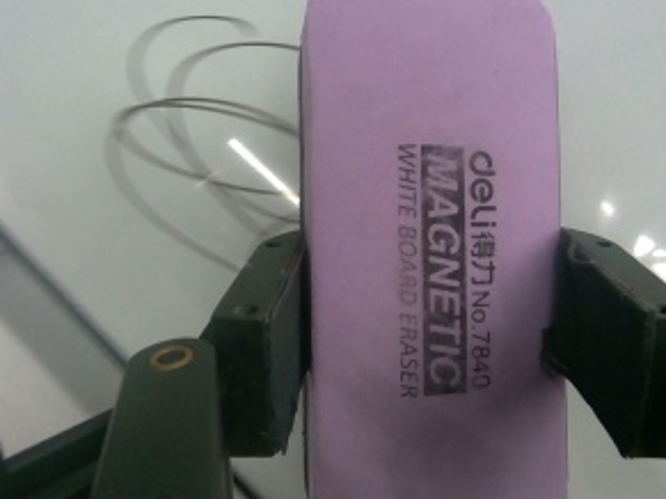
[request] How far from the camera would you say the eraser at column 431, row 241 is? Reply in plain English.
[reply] Somewhere near 8.5 centimeters.
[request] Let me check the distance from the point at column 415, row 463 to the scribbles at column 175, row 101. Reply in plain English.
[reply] My estimate is 11.0 centimeters.
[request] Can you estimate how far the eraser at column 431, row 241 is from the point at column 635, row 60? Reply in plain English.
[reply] I get 7.9 centimeters.
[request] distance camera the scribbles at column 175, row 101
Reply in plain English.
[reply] Maybe 14.0 centimeters.
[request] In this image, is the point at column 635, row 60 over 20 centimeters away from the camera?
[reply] no
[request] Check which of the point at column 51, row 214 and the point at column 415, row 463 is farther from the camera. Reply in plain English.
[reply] I think the point at column 51, row 214.
